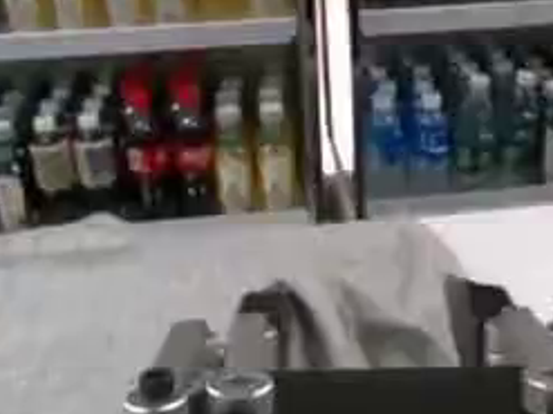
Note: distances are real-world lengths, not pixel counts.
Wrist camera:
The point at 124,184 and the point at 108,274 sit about 0.861 m from each other.
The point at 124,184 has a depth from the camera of 1.264 m.
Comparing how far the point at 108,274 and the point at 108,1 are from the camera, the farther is the point at 108,1.
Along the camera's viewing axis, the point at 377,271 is 0.401 m out.
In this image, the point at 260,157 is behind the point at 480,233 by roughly 0.804 m.
